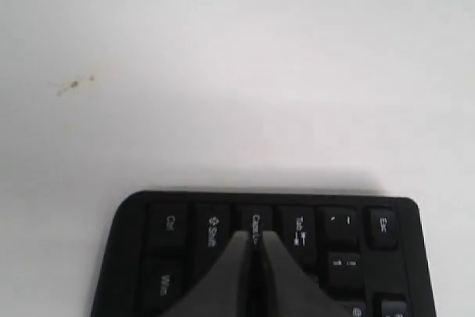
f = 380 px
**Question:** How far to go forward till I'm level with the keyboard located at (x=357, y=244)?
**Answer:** Around 47 mm to go.

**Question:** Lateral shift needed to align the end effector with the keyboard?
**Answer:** 46 mm to the right, approximately.

